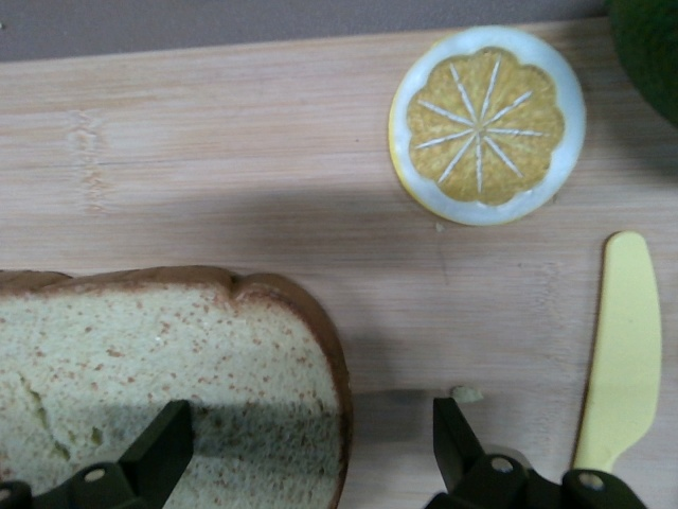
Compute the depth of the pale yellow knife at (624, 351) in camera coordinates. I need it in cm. From the viewpoint of this photo, the pale yellow knife at (624, 351) is 13.7 centimetres away.
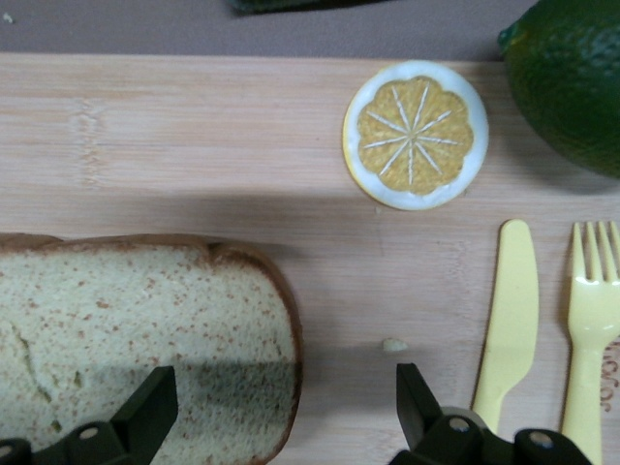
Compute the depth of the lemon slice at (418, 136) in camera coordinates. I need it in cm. From the viewpoint of this photo, the lemon slice at (418, 136) is 15.0 centimetres away.
